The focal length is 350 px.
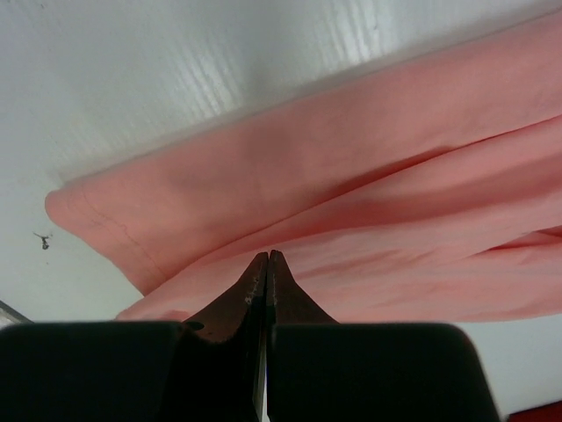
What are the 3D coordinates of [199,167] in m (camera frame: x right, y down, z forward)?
(-0.039, -0.022, 0.162)

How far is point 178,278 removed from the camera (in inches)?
7.60

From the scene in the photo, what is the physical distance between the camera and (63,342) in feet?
0.11

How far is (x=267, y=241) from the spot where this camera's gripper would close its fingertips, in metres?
0.03

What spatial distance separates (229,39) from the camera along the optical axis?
0.13 m

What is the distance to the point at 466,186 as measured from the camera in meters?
0.16

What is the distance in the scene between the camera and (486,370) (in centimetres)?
30.0

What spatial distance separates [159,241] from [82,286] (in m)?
0.08

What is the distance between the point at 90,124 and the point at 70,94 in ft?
0.05

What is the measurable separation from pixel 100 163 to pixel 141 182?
23 millimetres

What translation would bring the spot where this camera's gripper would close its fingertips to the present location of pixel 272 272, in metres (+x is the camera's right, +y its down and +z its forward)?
(0.002, 0.000, -0.033)

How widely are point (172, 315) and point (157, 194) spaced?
0.251 ft

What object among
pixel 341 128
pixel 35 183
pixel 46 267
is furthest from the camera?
pixel 46 267

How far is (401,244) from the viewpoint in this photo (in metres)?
0.17

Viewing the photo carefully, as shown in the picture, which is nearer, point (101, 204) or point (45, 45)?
point (45, 45)

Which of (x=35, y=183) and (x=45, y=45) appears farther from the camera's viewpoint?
(x=35, y=183)

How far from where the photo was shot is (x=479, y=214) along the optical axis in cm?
16.0

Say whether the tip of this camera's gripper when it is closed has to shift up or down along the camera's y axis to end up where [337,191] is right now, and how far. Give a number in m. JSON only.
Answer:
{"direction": "up", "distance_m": 0.030}

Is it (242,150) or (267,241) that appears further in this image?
(267,241)

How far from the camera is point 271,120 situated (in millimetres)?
148

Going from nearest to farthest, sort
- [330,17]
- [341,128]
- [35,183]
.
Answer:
[330,17], [341,128], [35,183]

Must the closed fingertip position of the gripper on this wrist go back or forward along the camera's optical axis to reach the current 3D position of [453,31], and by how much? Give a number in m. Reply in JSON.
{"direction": "back", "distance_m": 0.021}

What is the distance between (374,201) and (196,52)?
0.332ft

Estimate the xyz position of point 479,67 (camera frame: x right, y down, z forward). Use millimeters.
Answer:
(74, -55, 130)

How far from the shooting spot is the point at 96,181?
163mm

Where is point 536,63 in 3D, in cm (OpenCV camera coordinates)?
(9.4, -5.6, 12.7)

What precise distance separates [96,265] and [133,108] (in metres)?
0.11
